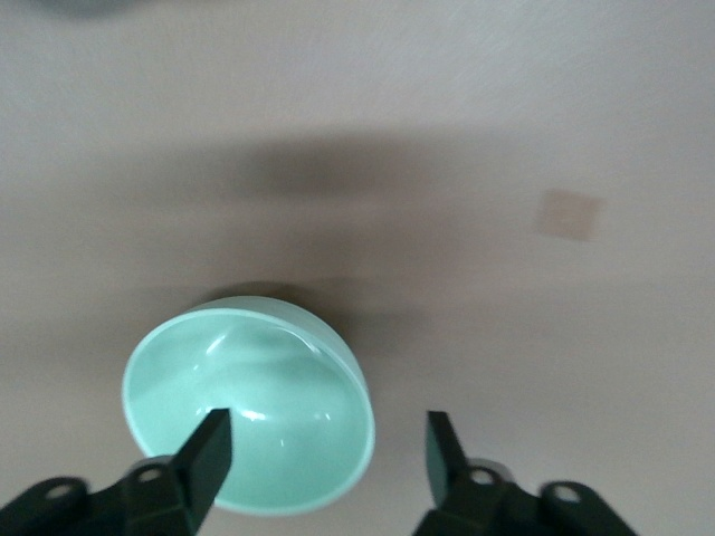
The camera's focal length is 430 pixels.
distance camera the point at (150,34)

20.0cm.

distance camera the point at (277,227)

23.1cm.

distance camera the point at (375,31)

19.1cm.

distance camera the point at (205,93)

20.8cm.

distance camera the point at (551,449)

26.9cm.

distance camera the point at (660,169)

20.1cm.

